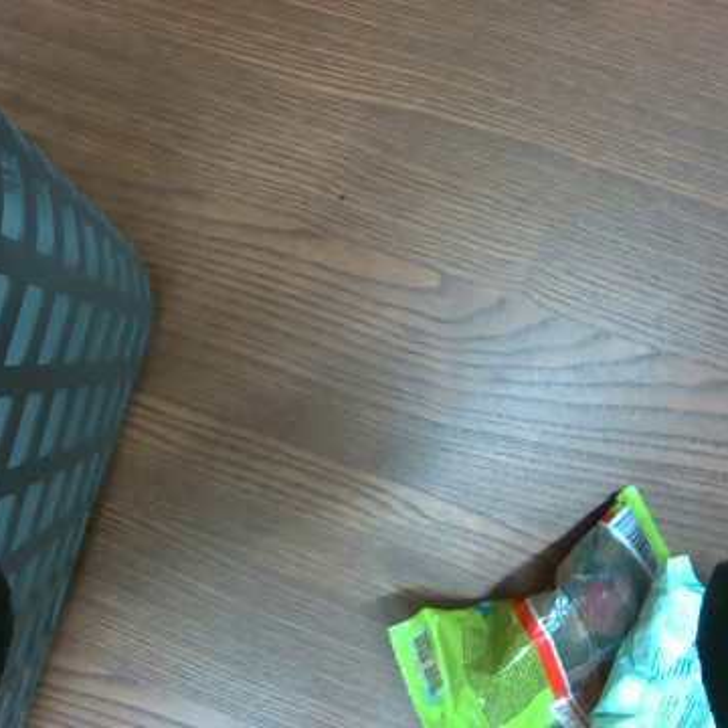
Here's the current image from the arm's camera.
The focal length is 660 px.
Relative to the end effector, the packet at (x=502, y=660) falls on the right.
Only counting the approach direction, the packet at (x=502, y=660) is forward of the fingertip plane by 163 mm.
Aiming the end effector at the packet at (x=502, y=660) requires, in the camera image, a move down.
